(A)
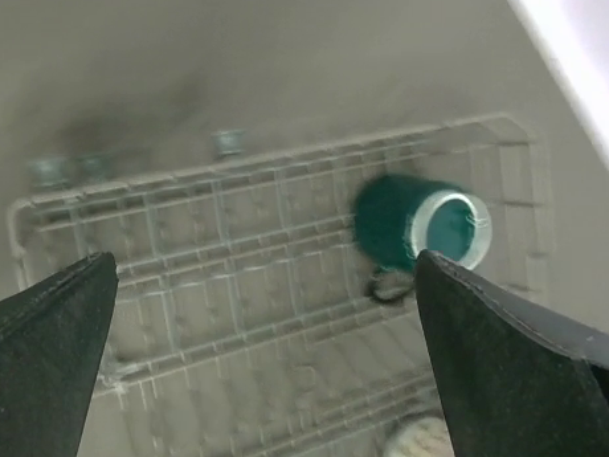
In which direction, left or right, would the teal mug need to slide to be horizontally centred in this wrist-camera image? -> left
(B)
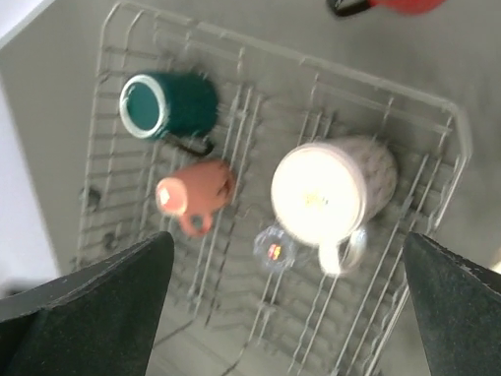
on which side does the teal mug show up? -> left
